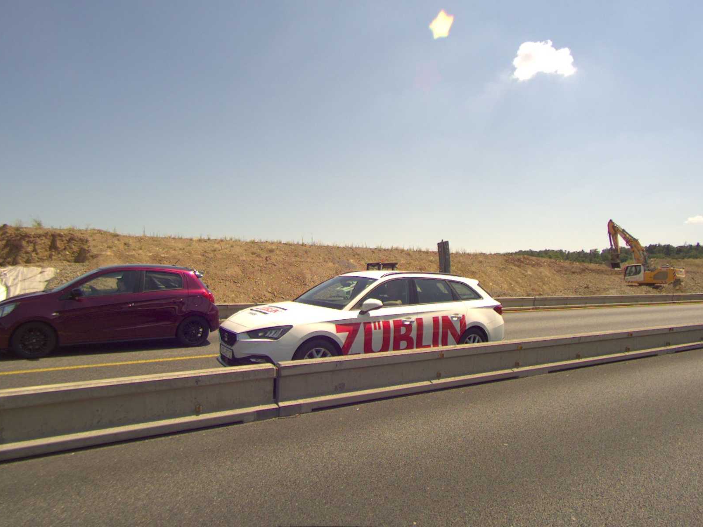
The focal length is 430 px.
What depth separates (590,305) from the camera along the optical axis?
18976 millimetres

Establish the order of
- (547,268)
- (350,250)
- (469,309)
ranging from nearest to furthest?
(469,309)
(350,250)
(547,268)

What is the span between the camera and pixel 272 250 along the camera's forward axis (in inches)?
1706

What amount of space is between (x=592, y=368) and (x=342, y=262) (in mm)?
39664

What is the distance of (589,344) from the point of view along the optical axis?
7434 mm

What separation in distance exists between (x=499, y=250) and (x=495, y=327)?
6125 centimetres

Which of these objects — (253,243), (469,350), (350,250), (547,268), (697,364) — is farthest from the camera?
(547,268)

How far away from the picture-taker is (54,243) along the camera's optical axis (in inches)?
1355

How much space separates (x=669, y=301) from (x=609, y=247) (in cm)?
3249

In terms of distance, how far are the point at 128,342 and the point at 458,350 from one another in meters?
5.80

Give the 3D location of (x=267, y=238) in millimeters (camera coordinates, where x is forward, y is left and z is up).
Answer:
(45388, 8936, 2516)

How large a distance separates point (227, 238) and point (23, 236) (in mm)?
16814

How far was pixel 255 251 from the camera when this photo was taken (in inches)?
1648

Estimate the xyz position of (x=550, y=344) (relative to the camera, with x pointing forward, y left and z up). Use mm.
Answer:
(6880, -3078, -1210)

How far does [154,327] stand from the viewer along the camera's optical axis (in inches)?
293

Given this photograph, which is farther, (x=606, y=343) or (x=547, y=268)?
(x=547, y=268)

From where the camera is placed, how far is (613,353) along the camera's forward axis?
304 inches

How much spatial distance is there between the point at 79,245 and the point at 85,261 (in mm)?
2697

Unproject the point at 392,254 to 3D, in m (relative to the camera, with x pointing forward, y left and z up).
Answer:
(51.78, -4.77, 1.00)

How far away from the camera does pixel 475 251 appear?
203 ft

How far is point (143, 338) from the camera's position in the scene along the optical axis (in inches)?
314

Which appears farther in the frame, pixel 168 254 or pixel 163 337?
pixel 168 254

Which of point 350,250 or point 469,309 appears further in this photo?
point 350,250
